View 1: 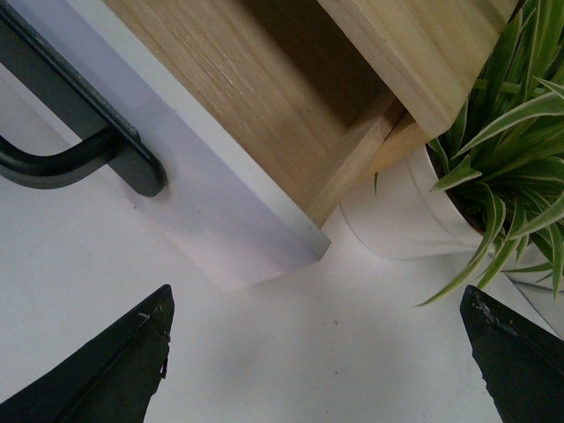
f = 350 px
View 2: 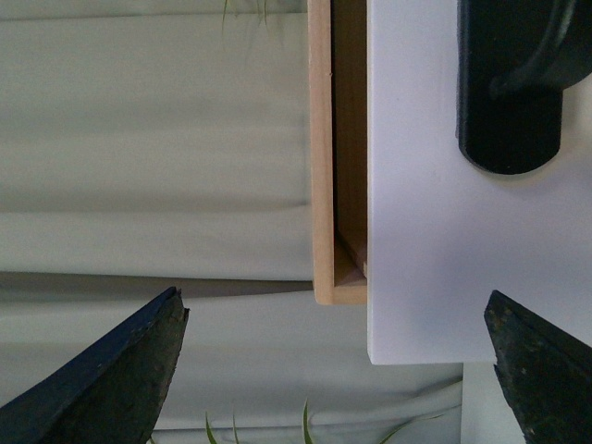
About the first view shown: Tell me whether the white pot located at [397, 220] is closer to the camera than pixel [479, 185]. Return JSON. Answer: {"result": false}
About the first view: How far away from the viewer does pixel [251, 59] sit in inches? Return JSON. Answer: {"result_in": 8.8}
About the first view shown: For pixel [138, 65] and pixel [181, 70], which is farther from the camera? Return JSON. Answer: {"result": "pixel [181, 70]"}
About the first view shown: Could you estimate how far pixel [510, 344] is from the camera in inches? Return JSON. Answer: {"result_in": 3.2}
